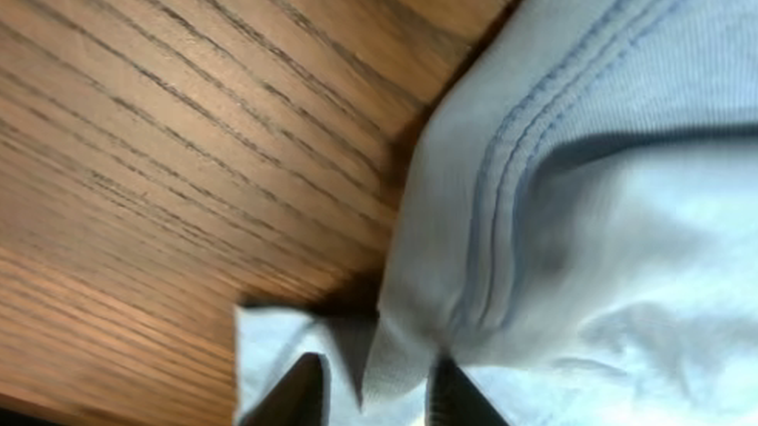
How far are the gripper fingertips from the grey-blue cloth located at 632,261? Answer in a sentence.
The straight-line distance between the gripper tips and the grey-blue cloth located at 632,261 is 67mm.
